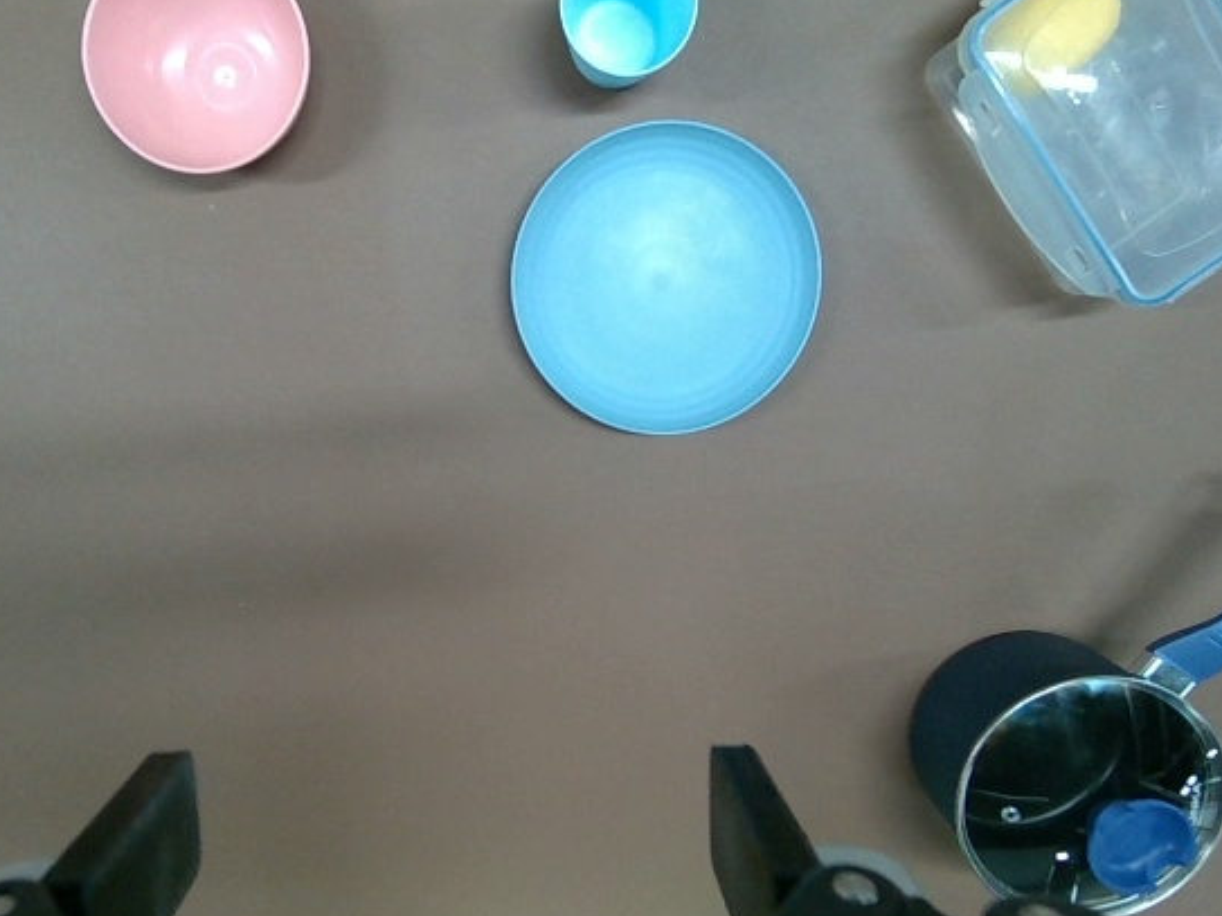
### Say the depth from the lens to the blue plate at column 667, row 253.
About 0.581 metres.

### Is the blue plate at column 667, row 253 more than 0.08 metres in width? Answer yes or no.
Yes.

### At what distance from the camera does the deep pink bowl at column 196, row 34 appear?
About 0.551 metres.

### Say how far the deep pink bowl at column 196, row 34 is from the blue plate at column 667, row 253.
About 0.334 metres.

